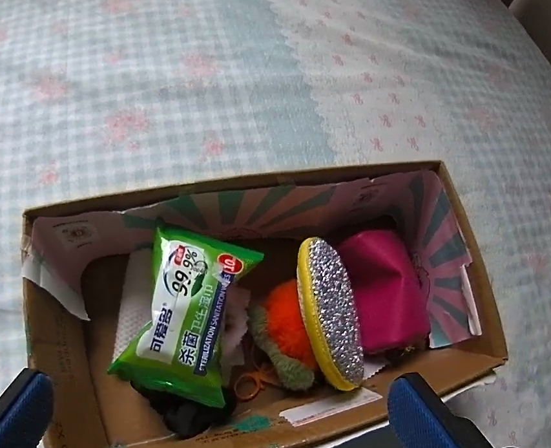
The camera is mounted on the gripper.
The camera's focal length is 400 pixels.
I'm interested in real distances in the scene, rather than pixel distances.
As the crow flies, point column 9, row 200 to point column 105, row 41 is 8.7 inches.
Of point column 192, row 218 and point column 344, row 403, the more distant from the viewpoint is point column 192, row 218.
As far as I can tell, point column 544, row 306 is 15.2 inches from the camera.
